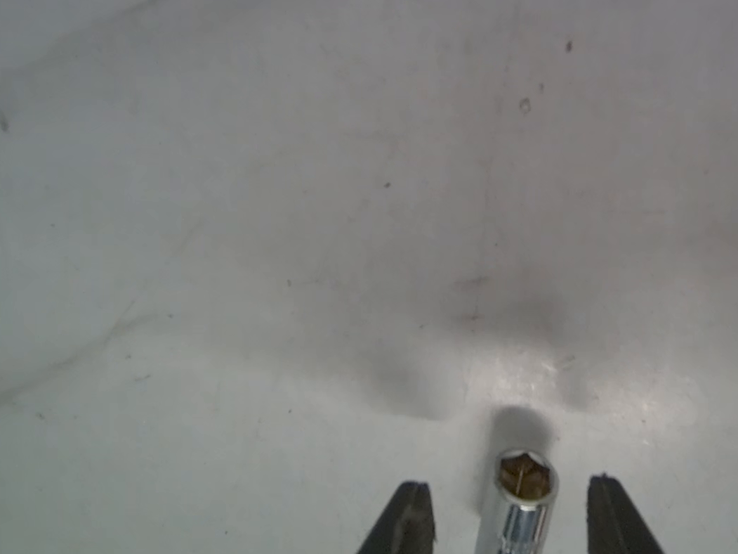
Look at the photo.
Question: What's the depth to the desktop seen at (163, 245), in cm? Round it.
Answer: 11

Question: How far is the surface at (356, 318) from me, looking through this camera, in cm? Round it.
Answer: 11

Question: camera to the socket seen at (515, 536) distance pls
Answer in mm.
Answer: 107

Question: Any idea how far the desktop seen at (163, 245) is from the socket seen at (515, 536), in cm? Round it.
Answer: 9

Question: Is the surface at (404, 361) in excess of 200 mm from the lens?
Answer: No.

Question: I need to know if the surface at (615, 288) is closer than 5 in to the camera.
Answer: Yes.

